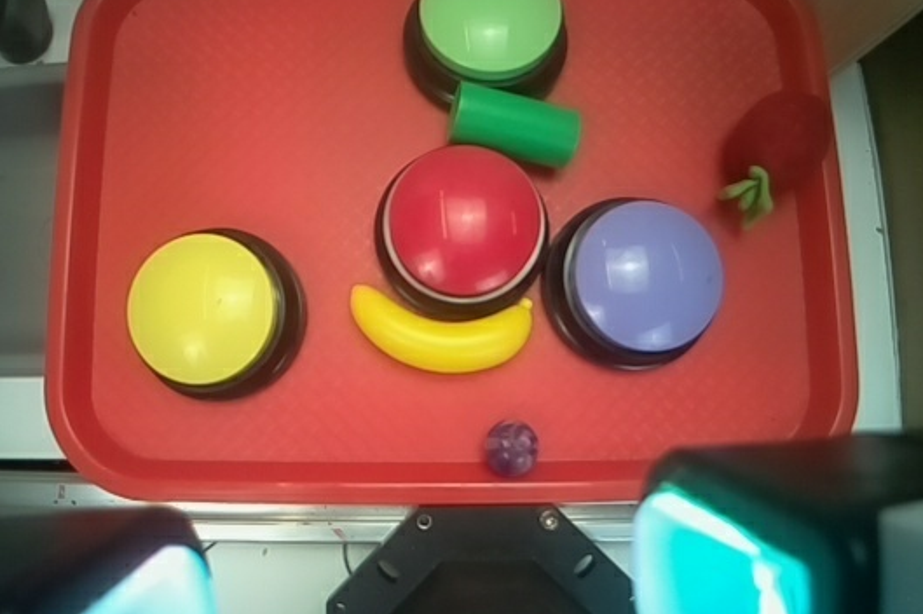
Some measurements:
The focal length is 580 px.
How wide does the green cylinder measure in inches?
1.1 in
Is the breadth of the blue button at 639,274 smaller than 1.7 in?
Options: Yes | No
No
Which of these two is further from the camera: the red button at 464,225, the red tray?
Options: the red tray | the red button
the red tray
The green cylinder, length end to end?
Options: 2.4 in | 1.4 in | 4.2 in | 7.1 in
2.4 in
